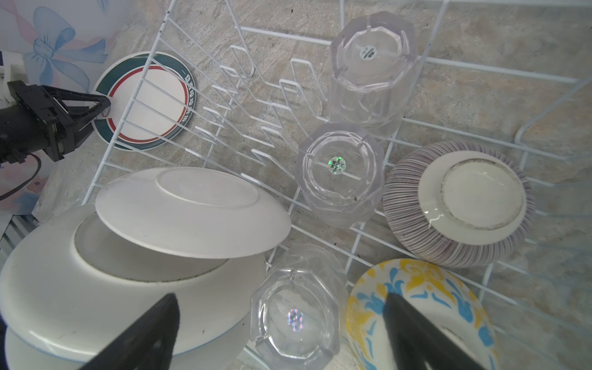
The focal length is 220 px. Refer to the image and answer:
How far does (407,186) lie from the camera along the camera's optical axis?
0.202 m

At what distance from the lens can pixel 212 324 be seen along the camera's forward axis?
152 mm

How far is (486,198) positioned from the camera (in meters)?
0.166

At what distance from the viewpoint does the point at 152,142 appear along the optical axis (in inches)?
14.27

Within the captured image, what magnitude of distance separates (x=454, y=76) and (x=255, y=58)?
27.5 centimetres

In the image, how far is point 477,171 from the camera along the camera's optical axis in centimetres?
17.0

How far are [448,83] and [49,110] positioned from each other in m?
0.507

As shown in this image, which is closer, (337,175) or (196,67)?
(337,175)

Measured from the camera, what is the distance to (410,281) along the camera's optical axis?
0.190 meters

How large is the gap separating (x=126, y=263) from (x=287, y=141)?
0.710 ft

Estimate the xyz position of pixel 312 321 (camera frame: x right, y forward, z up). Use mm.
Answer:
(10, 151, -87)

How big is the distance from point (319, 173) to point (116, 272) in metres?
0.161

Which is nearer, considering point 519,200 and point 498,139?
point 519,200

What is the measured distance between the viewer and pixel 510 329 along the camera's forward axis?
216mm

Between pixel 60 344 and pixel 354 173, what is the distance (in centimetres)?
20.1

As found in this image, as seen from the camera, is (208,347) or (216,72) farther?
(216,72)

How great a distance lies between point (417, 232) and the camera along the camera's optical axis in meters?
0.190

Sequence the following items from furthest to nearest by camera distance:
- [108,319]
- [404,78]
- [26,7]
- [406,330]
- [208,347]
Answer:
[26,7] > [404,78] > [208,347] > [108,319] > [406,330]

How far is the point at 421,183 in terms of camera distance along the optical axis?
19.4cm

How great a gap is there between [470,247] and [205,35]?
47.3cm

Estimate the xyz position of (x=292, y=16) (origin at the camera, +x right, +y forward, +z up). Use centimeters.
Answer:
(-0.7, 34.3, 25.2)

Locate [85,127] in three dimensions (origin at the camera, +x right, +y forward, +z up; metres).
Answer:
(-0.334, 0.322, 0.086)

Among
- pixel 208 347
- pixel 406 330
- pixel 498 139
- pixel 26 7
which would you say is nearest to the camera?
pixel 406 330
